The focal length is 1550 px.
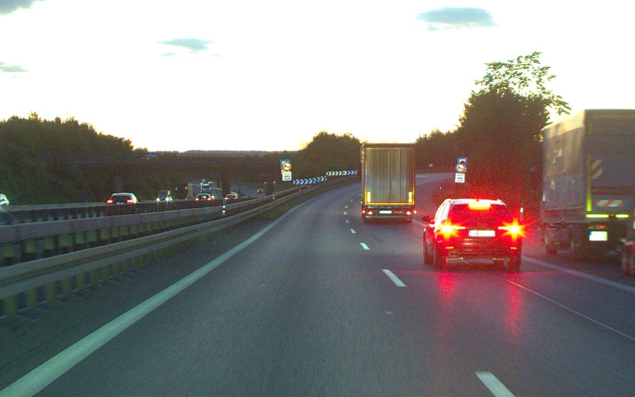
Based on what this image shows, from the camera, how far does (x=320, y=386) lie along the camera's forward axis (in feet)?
40.2

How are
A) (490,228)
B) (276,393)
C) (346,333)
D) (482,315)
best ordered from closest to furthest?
(276,393) → (346,333) → (482,315) → (490,228)

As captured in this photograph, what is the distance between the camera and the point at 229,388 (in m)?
12.1

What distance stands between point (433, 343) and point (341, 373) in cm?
297

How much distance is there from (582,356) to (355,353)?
2.15 meters

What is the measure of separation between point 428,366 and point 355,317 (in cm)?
508

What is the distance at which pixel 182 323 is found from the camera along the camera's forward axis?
17.7 m

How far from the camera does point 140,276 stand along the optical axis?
2745 cm

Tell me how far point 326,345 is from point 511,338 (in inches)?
83.4

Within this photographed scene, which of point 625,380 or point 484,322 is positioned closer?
point 625,380

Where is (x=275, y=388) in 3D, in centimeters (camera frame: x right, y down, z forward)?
(-33, 148, 1211)

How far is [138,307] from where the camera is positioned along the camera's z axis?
20.2 meters

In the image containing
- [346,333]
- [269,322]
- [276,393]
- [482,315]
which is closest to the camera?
[276,393]

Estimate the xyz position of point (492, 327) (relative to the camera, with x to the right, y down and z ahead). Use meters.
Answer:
(2.00, 1.47, 17.73)

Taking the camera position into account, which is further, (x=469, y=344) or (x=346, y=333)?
(x=346, y=333)

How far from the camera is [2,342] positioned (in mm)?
15625

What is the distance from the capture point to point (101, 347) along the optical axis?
1508cm

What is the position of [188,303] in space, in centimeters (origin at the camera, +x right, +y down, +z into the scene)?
(-177, 143, 2124)

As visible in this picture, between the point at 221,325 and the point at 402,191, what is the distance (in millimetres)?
58446

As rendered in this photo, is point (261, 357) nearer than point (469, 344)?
Yes

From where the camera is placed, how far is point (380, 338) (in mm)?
16177

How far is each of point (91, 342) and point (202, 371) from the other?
2674 mm

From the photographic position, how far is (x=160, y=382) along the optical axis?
40.9 feet
